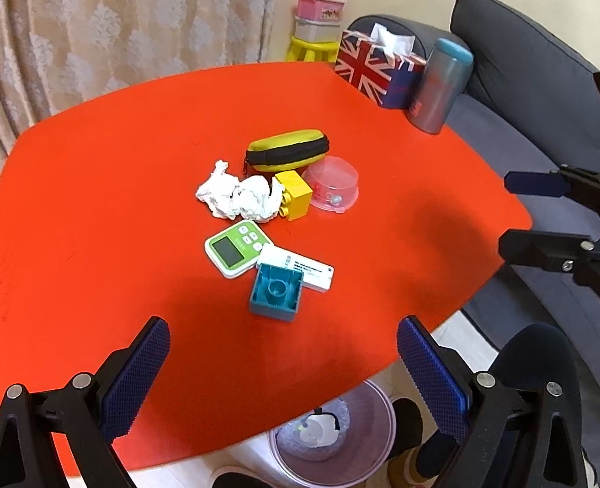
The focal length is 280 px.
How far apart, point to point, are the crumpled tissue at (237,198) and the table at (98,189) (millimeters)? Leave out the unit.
160
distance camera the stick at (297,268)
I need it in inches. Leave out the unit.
8.3
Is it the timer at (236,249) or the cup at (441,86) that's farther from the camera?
cup
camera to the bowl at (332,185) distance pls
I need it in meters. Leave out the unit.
0.254
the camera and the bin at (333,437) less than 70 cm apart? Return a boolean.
true
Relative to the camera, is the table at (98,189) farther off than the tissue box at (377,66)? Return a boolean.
false
